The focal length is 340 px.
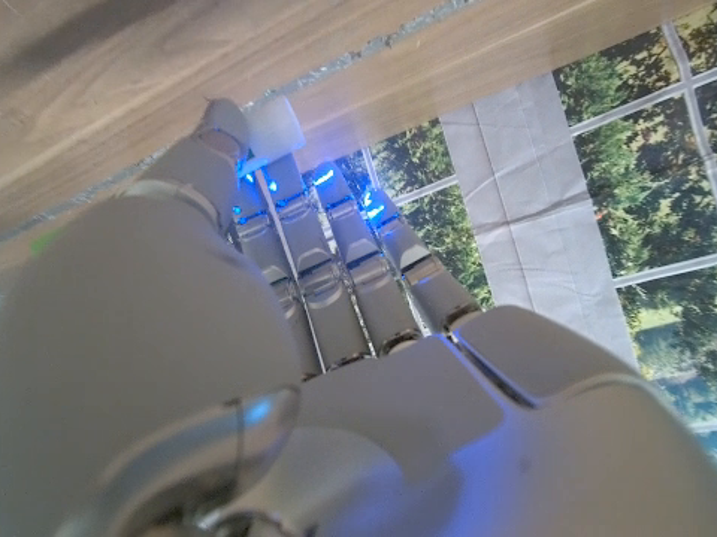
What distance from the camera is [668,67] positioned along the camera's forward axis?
0.432 m

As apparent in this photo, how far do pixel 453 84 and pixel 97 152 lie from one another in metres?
0.355

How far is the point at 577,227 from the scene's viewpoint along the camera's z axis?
47.0cm

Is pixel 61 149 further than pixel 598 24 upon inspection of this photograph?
No

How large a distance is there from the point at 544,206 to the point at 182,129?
45.0 cm

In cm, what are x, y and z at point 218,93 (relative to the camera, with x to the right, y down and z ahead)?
(-10.3, -11.8, 24.2)

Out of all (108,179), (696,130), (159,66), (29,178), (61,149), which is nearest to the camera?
(159,66)

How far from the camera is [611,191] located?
457 millimetres

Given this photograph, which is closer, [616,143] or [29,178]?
[29,178]

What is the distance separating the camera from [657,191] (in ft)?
1.464

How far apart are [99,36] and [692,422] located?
0.703 meters

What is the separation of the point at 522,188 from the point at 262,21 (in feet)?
1.333

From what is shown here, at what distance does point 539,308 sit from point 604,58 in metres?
0.304

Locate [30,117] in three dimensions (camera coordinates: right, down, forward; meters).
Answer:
(-0.203, -0.086, 0.198)

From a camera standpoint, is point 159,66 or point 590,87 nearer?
point 159,66

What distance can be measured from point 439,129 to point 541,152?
13.9cm

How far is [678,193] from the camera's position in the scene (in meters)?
0.441

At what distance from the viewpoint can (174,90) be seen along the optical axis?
22.1 cm

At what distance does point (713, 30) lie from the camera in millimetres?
421

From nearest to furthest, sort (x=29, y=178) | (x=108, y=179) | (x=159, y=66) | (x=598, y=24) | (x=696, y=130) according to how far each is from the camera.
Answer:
(x=159, y=66)
(x=29, y=178)
(x=108, y=179)
(x=598, y=24)
(x=696, y=130)

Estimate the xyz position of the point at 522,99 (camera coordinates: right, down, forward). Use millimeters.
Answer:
(220, -211, 472)

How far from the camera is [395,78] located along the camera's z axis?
1.051 feet

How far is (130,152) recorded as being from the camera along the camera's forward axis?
0.933ft
